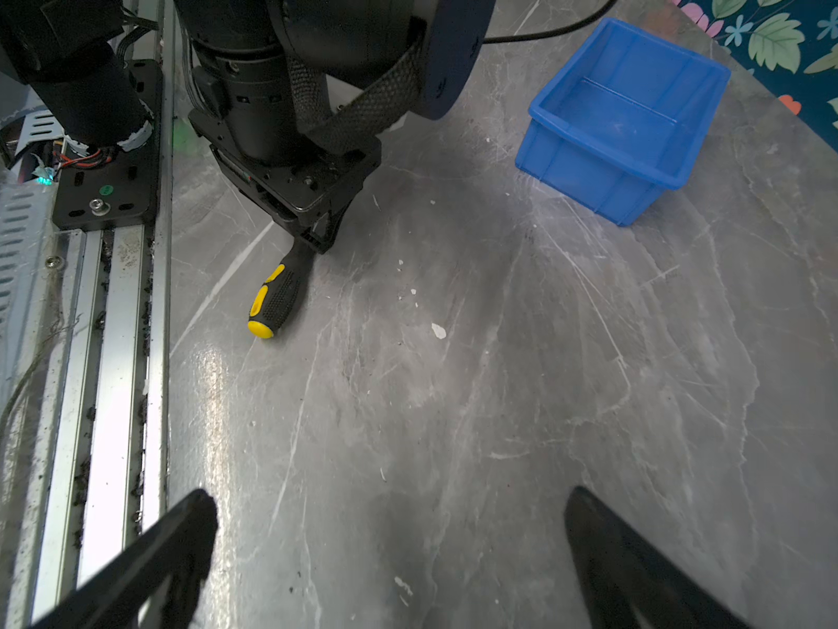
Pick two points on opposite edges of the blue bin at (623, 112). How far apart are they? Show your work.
True span: about 18.6 cm
Opposite edges: (582, 204), (654, 36)
Apparent span = sqrt((654 - 582)^2 + (204 - 36)^2) = 183 px
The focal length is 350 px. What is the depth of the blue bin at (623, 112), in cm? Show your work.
Depth = focal length * true span / apparent span = 350 * 18.6 / 183 = 35.6 cm
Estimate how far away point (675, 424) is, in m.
0.247
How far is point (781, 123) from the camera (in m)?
0.423
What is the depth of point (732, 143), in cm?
39.7
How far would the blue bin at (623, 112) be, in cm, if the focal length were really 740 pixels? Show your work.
Depth = focal length * true span / apparent span = 740 * 18.6 / 183 = 75.2 cm
